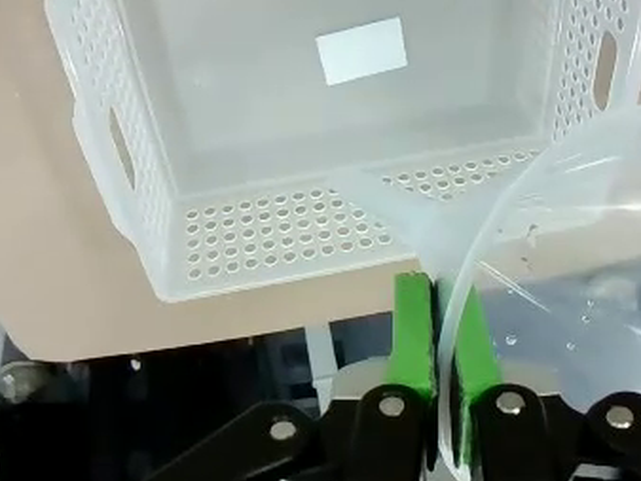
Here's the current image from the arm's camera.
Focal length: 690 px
Of the two, the funnel @ (588,250) and the white label @ (361,52), the one nearest the camera is the funnel.
The true length of the white label @ (361,52), not its pixel size, is 2.0 inches.
